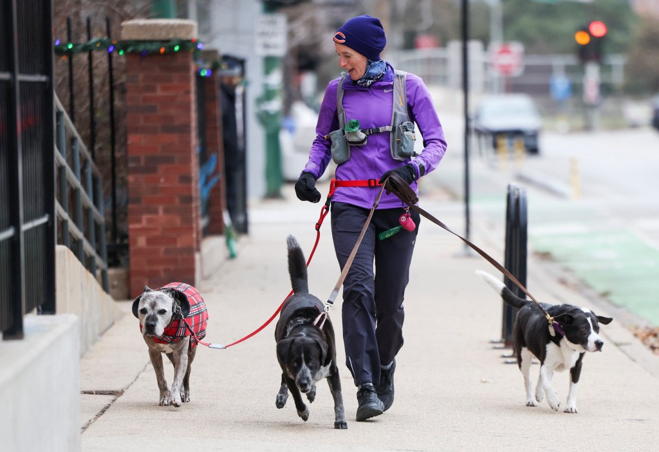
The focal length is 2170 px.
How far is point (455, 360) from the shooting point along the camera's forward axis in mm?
15430

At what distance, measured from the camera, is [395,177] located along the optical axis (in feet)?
34.8

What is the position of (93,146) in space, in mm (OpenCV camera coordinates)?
(-2022, -681, 18578)

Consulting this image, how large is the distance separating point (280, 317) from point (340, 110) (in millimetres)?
1183

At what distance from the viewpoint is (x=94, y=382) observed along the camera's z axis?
12.8 meters

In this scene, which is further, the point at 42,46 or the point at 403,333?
the point at 403,333

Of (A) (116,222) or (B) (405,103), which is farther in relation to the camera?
(A) (116,222)

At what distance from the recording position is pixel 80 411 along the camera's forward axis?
11031 millimetres

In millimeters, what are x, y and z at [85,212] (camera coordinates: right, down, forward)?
(-2020, -109, 17922)

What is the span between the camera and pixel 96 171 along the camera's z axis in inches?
721

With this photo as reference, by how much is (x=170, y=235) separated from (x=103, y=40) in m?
1.93

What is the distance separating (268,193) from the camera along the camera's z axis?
41969mm

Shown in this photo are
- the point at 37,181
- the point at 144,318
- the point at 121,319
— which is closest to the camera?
the point at 37,181

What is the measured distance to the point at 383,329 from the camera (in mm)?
11500

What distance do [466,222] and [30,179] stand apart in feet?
62.4

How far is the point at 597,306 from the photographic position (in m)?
21.5

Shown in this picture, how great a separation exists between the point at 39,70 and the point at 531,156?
2469 inches

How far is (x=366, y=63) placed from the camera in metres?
11.2

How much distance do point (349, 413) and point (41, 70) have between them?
3.54 m

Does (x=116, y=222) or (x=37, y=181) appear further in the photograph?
(x=116, y=222)

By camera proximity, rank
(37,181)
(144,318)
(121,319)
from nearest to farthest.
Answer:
(37,181) → (144,318) → (121,319)

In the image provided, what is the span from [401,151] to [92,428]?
220 cm

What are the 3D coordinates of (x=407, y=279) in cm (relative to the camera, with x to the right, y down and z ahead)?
(41, 28, 1150)
